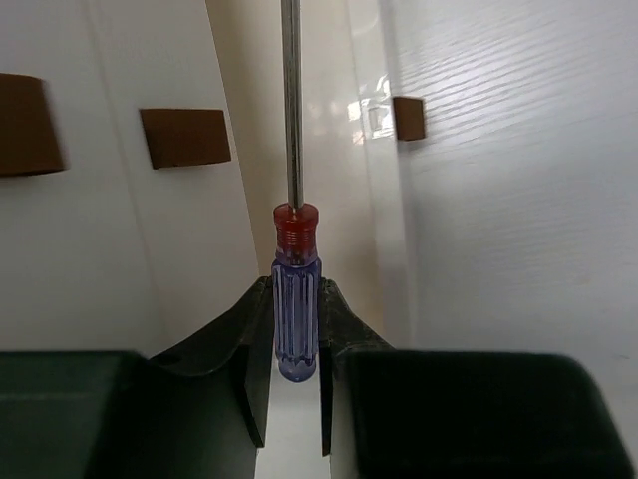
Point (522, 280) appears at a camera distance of 235 mm.
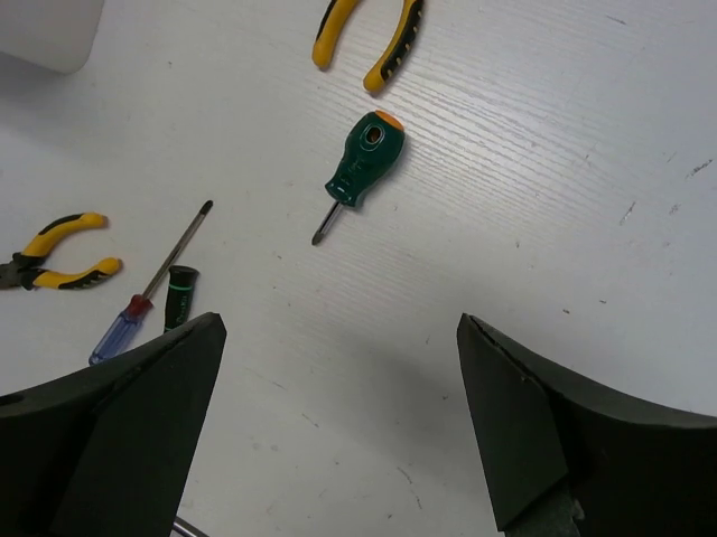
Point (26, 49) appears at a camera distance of 300 mm.
